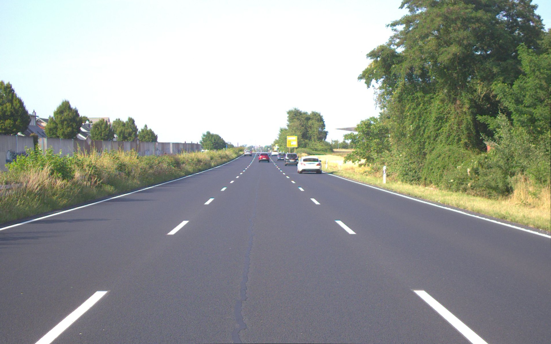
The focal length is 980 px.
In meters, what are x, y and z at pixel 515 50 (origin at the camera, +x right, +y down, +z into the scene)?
(13.88, -6.72, 56.54)

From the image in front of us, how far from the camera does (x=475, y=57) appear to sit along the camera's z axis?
54.3 metres

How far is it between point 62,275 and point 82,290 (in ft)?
4.63

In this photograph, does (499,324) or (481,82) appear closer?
(499,324)

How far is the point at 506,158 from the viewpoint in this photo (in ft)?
142

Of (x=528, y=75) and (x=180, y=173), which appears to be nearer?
(x=528, y=75)

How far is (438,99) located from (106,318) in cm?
4691

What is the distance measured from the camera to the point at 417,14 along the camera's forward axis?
57.2 meters

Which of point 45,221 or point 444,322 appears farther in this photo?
point 45,221

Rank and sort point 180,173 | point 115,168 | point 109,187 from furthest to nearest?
point 180,173 > point 115,168 > point 109,187

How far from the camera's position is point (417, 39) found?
2255 inches

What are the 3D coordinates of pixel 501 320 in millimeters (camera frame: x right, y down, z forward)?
(2134, 1421, 9216)

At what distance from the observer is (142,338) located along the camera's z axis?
26.8 feet

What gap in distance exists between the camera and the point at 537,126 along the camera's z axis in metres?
45.9

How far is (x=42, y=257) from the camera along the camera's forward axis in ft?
47.7

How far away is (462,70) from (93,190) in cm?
2570

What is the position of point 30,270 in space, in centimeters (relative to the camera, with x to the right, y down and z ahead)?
(-320, 133, 1295)

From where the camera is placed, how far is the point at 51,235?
1897 centimetres

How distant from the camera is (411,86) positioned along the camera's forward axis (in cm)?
5447

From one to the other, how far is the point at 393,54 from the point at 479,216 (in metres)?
28.9

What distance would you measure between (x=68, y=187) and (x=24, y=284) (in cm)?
1818

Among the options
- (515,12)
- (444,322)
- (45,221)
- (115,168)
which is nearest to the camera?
(444,322)

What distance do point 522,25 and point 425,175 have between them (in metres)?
10.7
